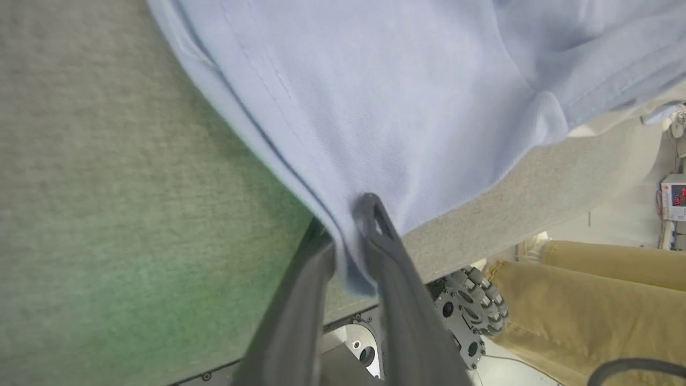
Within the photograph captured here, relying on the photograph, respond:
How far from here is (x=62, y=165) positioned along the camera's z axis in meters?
0.059

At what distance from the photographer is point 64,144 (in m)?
0.059

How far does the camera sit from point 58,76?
0.057m

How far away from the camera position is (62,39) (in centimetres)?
5.6

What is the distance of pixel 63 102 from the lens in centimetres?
5.8

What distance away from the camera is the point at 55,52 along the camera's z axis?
0.183 ft

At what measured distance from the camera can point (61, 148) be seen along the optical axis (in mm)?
59
